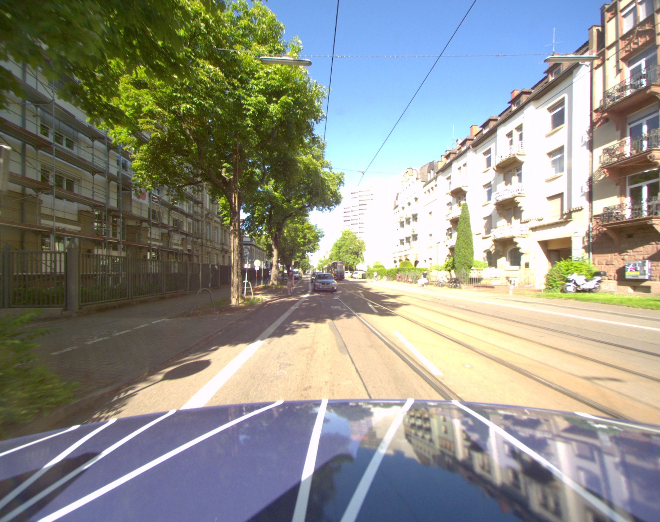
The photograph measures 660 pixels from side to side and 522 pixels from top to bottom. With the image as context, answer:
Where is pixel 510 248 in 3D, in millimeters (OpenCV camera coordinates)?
(16730, -1100, 23889)

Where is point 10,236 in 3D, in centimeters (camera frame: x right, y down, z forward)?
(-1413, -105, 1098)

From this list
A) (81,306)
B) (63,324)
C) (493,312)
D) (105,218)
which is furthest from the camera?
(105,218)

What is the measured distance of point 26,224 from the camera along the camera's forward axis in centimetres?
1162

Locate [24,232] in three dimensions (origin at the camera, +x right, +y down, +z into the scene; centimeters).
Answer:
(-1367, -125, 1116)

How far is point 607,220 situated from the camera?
1617 cm

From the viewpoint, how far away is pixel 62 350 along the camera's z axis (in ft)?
16.5

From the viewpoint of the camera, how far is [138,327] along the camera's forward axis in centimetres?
726

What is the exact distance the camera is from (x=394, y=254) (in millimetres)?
50748

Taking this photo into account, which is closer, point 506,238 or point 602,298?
point 602,298

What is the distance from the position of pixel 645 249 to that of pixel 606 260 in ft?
6.32

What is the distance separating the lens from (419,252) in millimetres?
42116

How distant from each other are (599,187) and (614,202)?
4.74 feet

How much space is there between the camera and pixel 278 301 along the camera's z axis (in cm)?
1435

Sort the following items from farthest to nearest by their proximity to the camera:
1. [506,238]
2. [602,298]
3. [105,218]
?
[506,238], [105,218], [602,298]

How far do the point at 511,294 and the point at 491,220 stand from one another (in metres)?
13.3

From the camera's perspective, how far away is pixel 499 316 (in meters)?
9.48

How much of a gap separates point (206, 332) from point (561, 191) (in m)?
25.3

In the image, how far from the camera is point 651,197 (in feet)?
57.4

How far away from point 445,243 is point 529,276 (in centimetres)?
1465

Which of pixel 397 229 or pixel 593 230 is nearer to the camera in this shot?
pixel 593 230

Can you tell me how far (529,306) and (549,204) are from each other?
13.1 m
